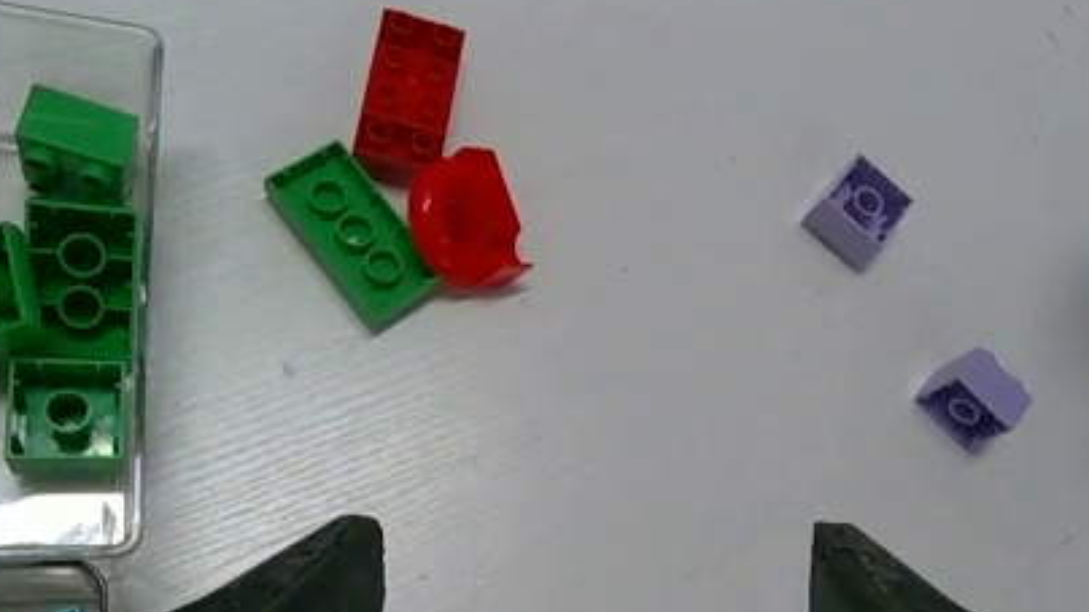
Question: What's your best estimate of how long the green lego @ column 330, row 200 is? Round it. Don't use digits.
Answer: three inches

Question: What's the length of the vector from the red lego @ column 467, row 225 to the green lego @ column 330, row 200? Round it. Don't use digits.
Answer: two inches

